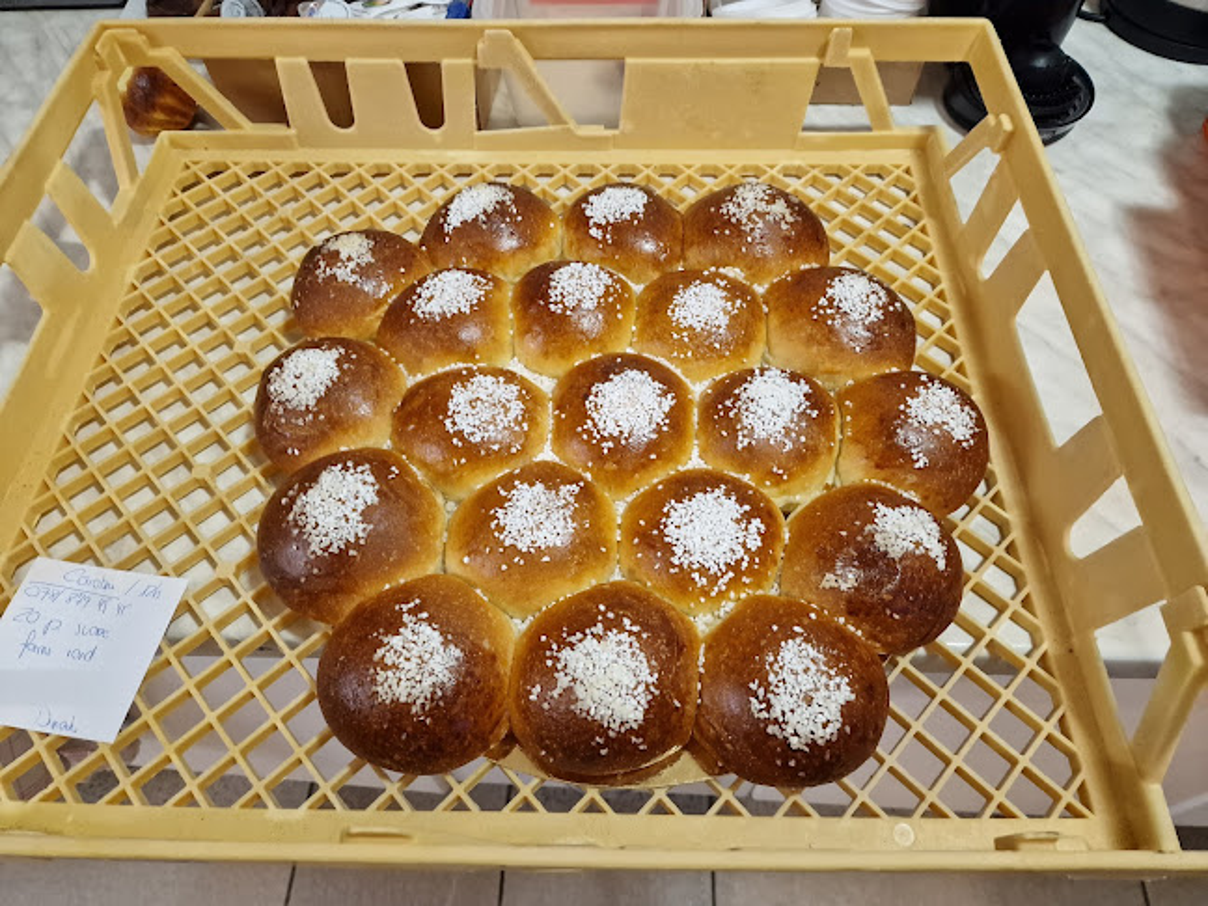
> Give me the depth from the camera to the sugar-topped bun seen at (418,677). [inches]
21.1
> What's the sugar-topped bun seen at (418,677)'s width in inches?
3.7
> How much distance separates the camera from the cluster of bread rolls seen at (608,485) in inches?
23.8
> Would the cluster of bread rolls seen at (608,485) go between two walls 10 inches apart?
nope
